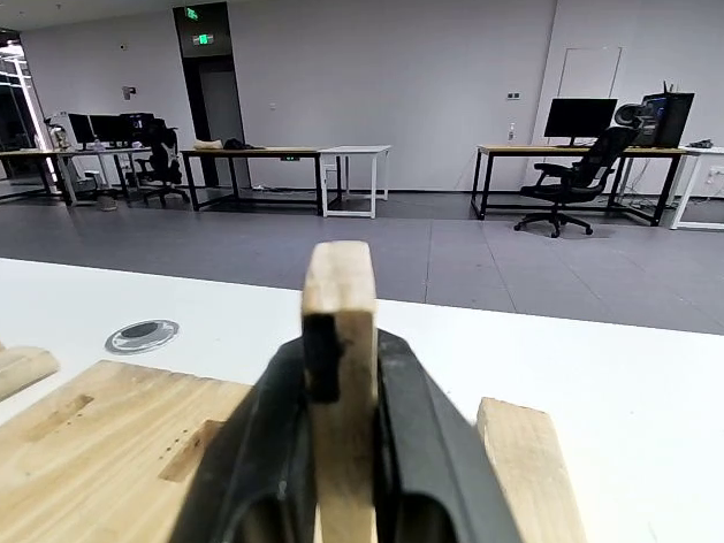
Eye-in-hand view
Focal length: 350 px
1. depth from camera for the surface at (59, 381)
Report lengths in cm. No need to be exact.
24 cm.
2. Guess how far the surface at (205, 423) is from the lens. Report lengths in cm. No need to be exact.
17 cm.
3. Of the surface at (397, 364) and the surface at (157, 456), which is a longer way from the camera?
The surface at (157, 456).
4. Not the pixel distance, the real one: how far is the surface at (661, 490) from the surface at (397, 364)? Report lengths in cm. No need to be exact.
19 cm.
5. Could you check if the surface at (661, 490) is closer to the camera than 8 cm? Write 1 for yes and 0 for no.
0
